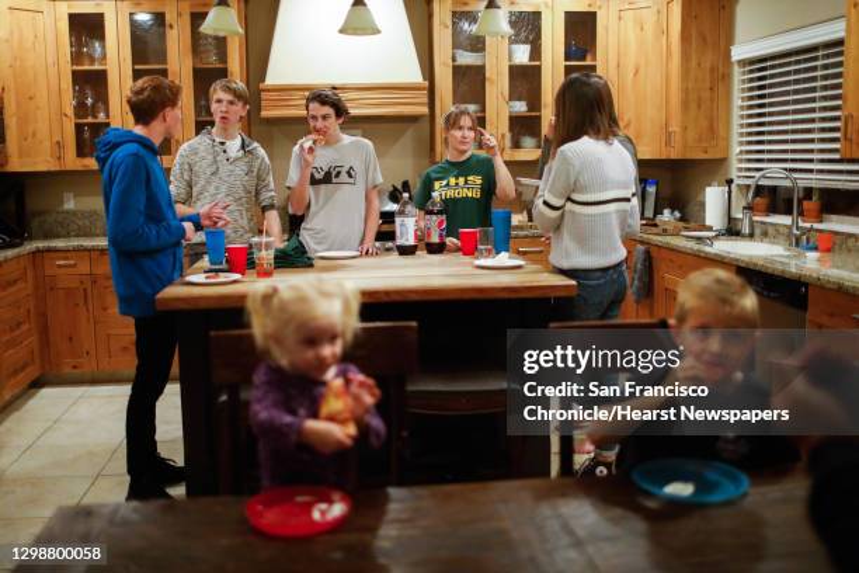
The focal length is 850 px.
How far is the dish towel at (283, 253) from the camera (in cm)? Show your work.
Opposite edges: (247, 259), (313, 258)
Real size ≈ 21.5 cm
Size in pixels = sqrt((313 - 247)^2 + (259 - 258)^2) = 66 px
Depth = focal length * real size / size in pixels = 850 * 21.5 / 66 = 276.9 cm
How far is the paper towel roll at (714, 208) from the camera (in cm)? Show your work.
Opposite edges: (716, 185), (716, 230)
Real size ≈ 25.1 cm
Size in pixels = 230 - 185 = 45 px
Depth = focal length * real size / size in pixels = 850 * 25.1 / 45 = 474.1 cm
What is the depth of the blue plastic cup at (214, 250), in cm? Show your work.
Opposite edges: (214, 228), (217, 267)
Real size ≈ 12.1 cm
Size in pixels = sqrt((217 - 214)^2 + (267 - 228)^2) = 39 px
Depth = focal length * real size / size in pixels = 850 * 12.1 / 39 = 263.7 cm
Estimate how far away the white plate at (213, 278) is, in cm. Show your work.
Opposite edges: (183, 279), (242, 277)
Real size ≈ 16.9 cm
Size in pixels = sqrt((242 - 183)^2 + (279 - 277)^2) = 59 px
Depth = focal length * real size / size in pixels = 850 * 16.9 / 59 = 243.5 cm
